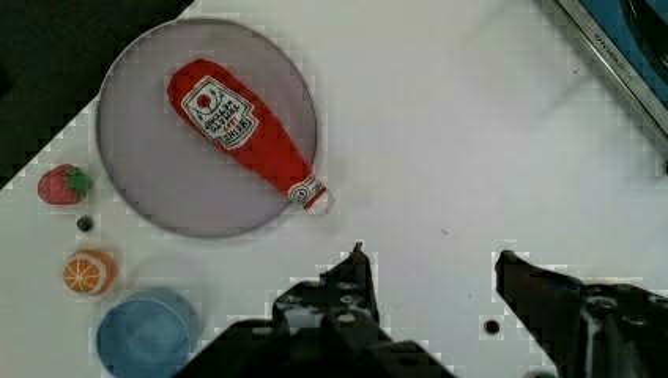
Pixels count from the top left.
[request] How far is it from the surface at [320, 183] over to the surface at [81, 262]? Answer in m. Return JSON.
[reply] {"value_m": 0.267}
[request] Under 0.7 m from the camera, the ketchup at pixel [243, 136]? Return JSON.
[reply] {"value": true}
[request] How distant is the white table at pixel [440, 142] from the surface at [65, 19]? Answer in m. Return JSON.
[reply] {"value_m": 0.908}
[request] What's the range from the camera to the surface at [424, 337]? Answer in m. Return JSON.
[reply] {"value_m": 0.541}
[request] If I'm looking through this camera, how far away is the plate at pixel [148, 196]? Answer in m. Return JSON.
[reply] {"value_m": 0.528}
